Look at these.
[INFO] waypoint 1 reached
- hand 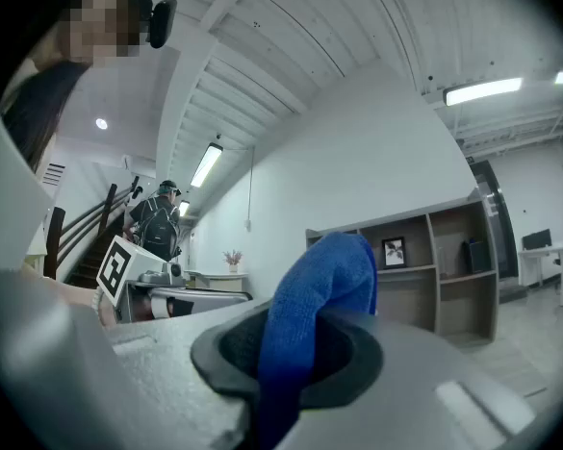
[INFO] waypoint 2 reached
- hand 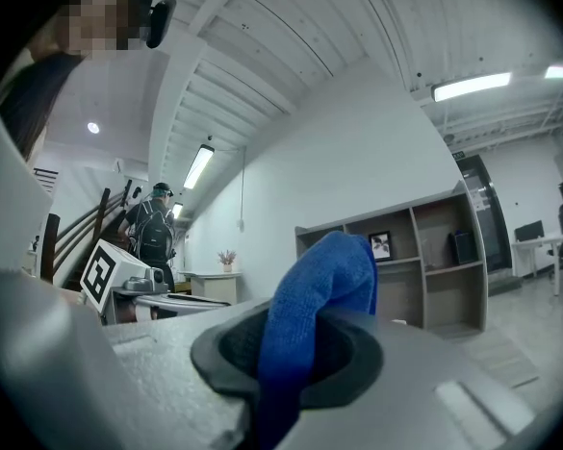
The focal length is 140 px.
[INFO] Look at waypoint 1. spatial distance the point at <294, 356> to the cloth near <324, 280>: 2 inches
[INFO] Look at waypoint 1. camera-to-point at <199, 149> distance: 86 inches
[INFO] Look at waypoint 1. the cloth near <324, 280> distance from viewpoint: 3 inches
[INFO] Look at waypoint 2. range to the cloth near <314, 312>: 3 inches
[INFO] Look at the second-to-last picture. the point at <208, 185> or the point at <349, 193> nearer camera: the point at <349, 193>
